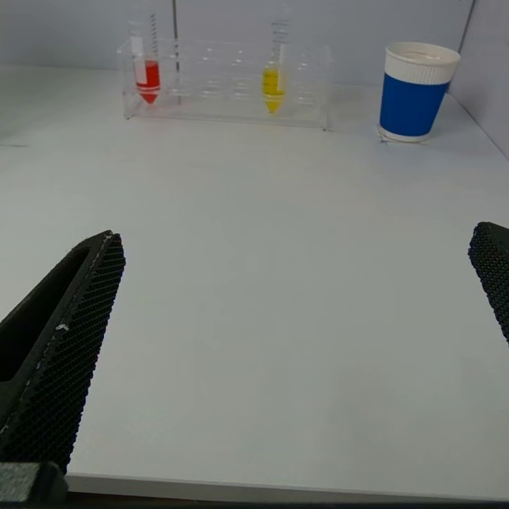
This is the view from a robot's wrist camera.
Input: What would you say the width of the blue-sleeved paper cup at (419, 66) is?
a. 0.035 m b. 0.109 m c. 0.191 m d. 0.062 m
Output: d. 0.062 m
